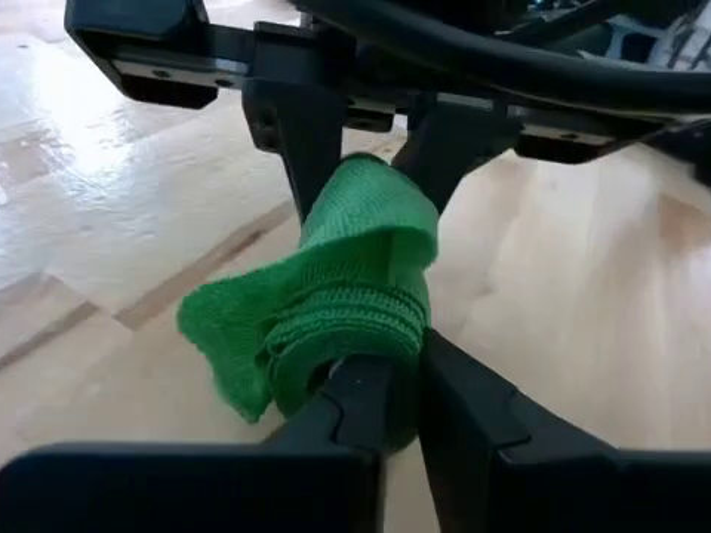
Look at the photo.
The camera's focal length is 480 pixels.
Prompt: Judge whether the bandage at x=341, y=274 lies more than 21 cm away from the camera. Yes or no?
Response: no

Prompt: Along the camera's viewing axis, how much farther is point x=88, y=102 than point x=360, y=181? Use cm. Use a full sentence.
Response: The camera's distance to point x=88, y=102 is greater than its distance to point x=360, y=181 by 14 cm.

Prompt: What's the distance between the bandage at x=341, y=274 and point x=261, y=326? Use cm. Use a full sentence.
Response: The actual distance between the bandage at x=341, y=274 and point x=261, y=326 is close to 2 cm.

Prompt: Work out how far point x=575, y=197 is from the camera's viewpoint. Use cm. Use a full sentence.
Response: Relative to the camera, point x=575, y=197 sits at a depth of 33 cm.

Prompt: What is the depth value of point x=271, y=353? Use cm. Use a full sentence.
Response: Seen from the camera, point x=271, y=353 lies at a depth of 10 cm.

